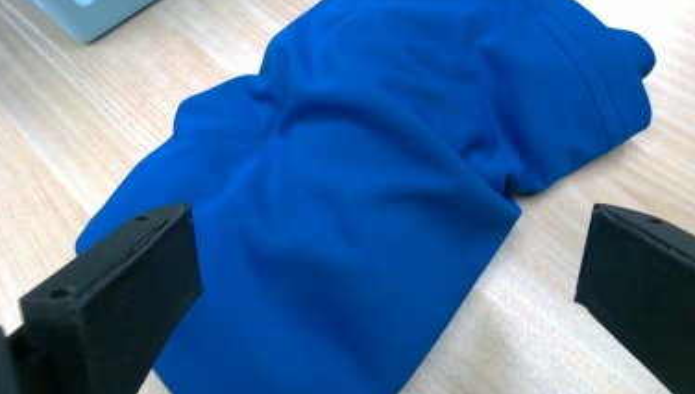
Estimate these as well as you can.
- Depth of point (x=102, y=259) from the viewer (millimeters)?
- roughly 63 millimeters
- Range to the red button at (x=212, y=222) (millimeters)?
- This photo doesn't show any red button.
